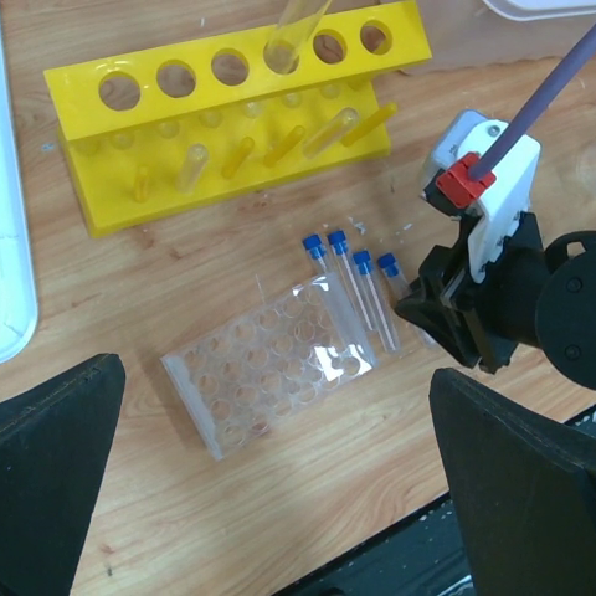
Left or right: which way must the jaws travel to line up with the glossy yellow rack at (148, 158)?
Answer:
Left.
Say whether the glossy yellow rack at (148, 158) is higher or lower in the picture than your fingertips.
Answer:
Higher.
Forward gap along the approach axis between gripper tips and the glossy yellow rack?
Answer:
Approx. 226 millimeters.
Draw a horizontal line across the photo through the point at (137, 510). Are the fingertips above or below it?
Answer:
Above.
